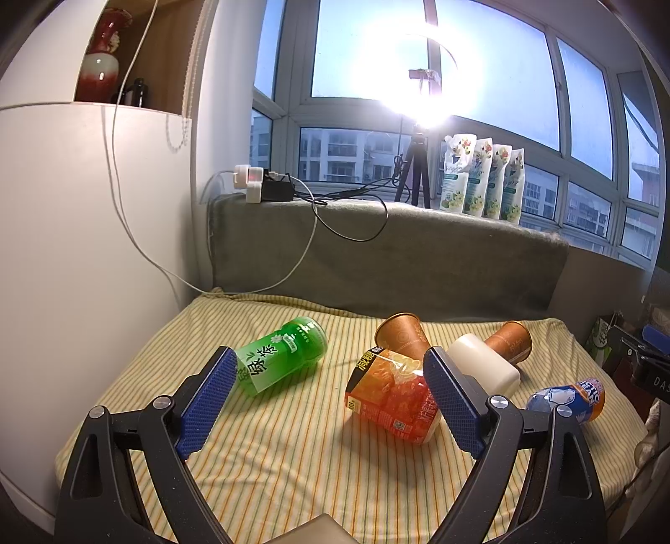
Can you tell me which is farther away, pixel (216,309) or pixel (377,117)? Pixel (377,117)
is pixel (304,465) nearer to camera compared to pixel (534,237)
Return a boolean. True
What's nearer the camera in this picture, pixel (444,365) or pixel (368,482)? Pixel (444,365)
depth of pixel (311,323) ~32.4 cm
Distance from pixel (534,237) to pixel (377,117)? ~92.0 cm
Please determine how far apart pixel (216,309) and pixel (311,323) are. ~22.2 cm
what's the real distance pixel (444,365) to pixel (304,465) ~19.0 cm
